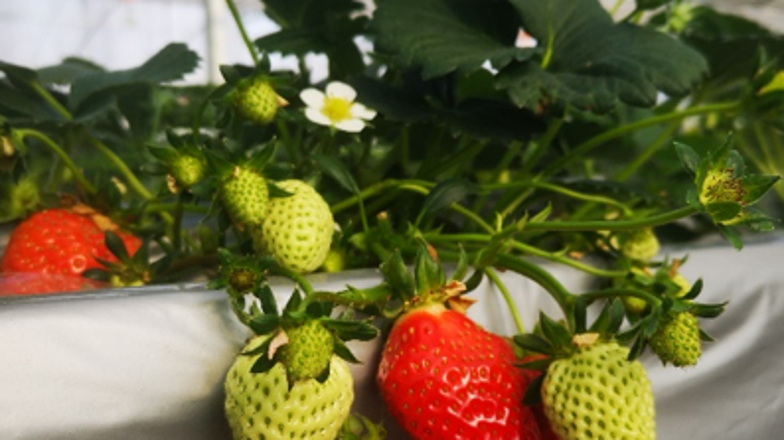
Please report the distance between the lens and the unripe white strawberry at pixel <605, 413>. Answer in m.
0.254 meters

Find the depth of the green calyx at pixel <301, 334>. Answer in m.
0.233 meters

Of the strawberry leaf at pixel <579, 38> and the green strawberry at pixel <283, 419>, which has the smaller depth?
the green strawberry

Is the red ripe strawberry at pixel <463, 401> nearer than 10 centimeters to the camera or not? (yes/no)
no

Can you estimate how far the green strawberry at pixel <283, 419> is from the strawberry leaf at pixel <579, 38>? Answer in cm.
17.2 centimeters

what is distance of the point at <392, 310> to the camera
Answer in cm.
27.6 centimeters

